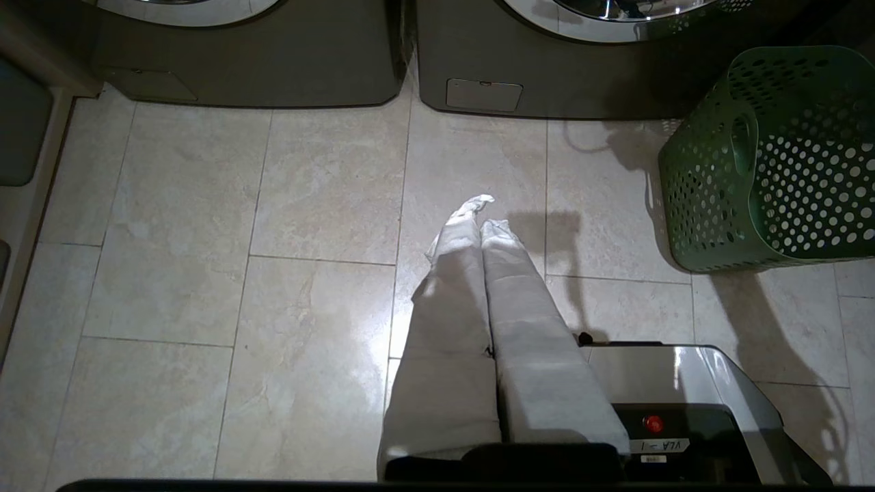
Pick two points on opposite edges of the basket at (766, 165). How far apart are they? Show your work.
True size ~ 40.0 cm
Endpoints: (766, 47), (766, 268)
Apparent size = 268 - 47 = 221 px
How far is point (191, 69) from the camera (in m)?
0.950
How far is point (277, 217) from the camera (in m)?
1.054
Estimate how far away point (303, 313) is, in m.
1.004
